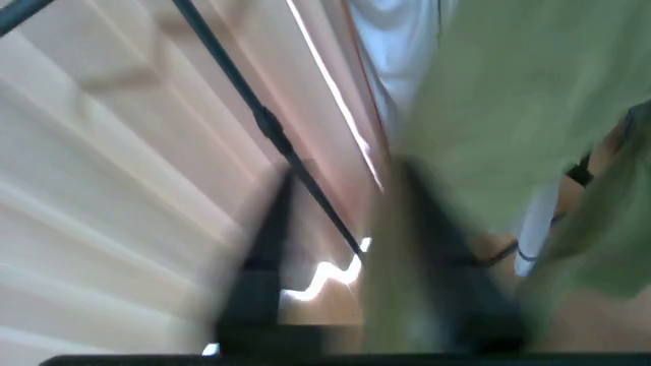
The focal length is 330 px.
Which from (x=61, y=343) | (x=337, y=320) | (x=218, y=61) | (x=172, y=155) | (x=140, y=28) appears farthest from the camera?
(x=337, y=320)

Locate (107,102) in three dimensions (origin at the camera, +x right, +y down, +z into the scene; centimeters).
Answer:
(-38.0, -14.2, 58.6)

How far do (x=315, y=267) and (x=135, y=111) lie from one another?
887 mm

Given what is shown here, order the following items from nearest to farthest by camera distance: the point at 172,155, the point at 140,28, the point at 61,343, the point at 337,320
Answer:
1. the point at 140,28
2. the point at 172,155
3. the point at 61,343
4. the point at 337,320

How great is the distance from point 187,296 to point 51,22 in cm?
79.5

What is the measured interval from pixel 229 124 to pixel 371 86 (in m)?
0.332

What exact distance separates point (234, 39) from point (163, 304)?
0.802m

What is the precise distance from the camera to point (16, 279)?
0.756 meters

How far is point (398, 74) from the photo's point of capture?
2.197ft

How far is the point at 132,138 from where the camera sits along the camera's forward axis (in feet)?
2.123

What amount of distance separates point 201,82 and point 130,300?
0.678 m

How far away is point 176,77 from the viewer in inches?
25.40

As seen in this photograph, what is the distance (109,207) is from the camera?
2.435 ft

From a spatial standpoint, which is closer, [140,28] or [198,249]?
[140,28]

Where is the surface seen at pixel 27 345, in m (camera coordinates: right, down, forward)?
(-0.774, 0.431, 0.876)

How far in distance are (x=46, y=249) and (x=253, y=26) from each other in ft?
2.193

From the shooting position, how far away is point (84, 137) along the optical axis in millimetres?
640

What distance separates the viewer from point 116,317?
0.956 m

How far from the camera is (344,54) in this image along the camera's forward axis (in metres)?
0.697

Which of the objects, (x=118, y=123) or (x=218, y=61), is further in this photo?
(x=118, y=123)

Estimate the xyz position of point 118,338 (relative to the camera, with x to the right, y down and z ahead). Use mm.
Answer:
(-622, 478, 1010)

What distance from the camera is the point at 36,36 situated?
496 mm

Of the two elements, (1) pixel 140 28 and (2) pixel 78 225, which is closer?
(1) pixel 140 28
